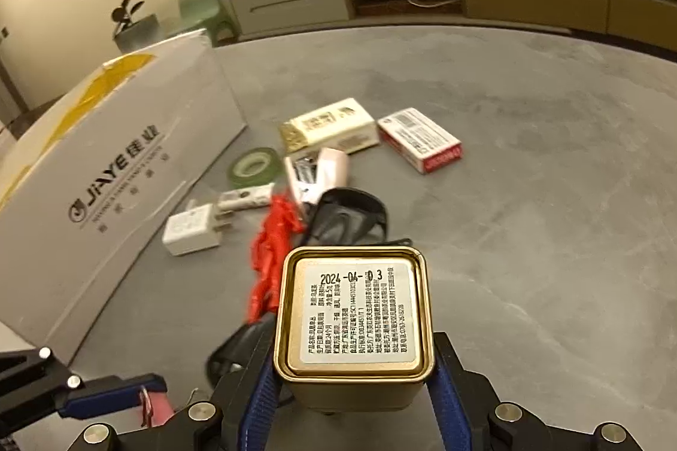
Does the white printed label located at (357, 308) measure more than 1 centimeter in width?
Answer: yes
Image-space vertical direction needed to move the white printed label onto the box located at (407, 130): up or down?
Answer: up
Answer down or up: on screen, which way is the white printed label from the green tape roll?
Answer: down
